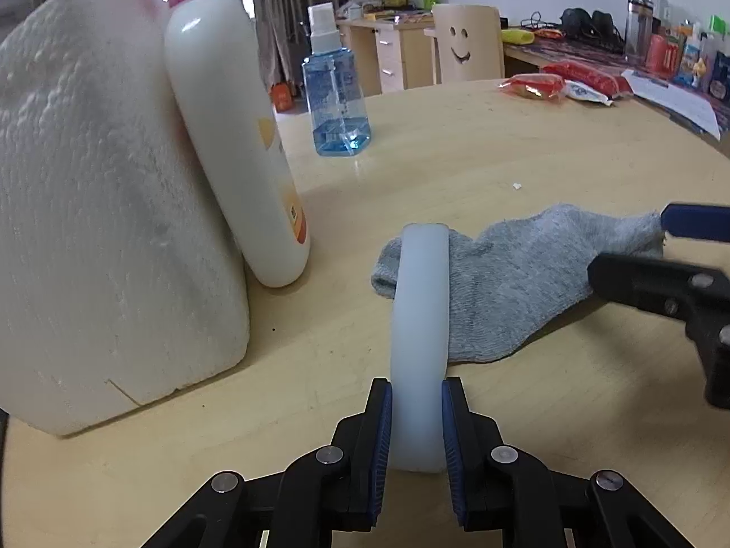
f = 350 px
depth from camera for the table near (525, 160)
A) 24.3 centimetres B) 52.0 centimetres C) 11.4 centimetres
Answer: A
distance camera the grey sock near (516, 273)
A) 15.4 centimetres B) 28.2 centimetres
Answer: A
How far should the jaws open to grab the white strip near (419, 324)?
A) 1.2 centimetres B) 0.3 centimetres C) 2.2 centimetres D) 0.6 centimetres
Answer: C
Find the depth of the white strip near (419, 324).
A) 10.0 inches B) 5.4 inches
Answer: B
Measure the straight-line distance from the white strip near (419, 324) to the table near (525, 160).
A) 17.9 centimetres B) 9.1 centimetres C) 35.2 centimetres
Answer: A
